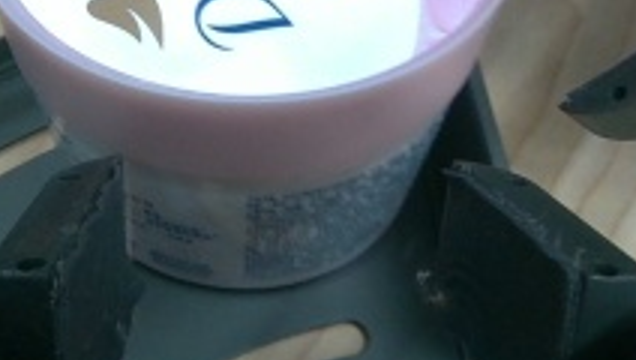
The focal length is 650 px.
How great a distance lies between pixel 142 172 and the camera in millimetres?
110

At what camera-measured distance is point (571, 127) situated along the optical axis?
193 mm

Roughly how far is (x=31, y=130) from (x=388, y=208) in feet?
0.320

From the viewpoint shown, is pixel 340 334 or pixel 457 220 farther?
pixel 340 334

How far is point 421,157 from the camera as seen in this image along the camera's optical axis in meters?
0.141

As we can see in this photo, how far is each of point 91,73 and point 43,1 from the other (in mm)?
17

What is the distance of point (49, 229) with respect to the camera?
0.075 m

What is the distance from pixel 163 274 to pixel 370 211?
52 mm

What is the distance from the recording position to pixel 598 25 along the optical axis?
216 millimetres

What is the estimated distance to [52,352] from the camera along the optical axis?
0.225 feet

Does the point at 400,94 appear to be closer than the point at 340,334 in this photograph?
Yes

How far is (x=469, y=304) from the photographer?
0.322 feet

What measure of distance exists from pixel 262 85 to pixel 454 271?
4.0cm

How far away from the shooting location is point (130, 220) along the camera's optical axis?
0.433ft

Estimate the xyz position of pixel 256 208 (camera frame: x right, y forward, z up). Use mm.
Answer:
(-11, 118, -5)

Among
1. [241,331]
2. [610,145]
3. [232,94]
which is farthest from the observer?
[610,145]

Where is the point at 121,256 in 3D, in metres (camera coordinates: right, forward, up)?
(-0.028, 0.091, -0.011)
